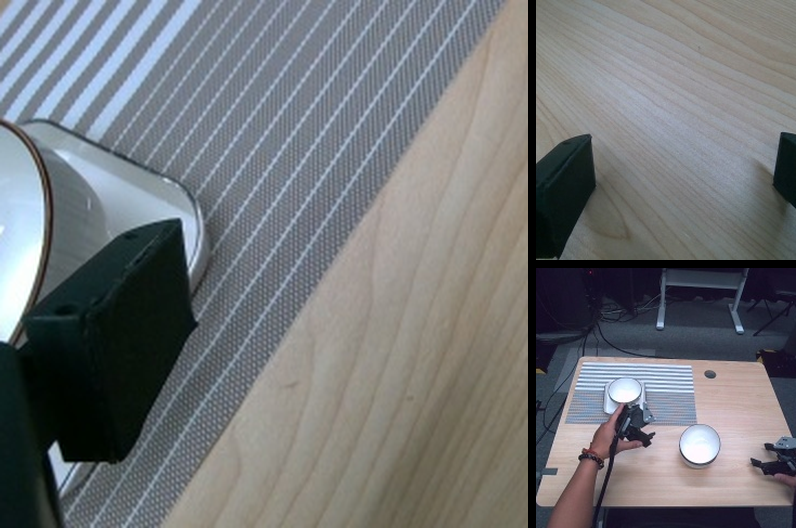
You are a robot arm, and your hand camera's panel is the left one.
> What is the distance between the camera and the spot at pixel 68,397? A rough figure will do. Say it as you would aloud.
three inches
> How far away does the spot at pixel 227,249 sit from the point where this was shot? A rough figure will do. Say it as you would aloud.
eight inches
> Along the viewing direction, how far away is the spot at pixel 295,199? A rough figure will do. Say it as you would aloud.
eight inches
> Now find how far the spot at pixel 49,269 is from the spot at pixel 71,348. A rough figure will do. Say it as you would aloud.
four inches
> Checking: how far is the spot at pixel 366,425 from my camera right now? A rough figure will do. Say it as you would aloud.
seven inches
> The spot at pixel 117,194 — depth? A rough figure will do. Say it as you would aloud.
nine inches
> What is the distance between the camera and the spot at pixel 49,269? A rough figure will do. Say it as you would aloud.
six inches
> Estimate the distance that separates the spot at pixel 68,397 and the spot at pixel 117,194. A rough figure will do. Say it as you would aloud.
seven inches
